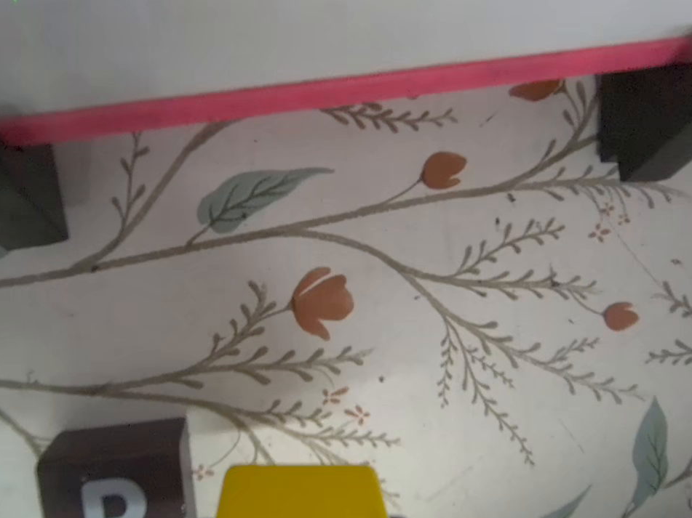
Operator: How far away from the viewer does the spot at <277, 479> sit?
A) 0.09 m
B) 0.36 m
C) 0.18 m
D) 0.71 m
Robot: A
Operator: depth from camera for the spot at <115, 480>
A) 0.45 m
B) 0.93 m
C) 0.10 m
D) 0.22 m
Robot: C
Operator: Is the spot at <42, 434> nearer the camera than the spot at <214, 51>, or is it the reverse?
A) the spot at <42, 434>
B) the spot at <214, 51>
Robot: B
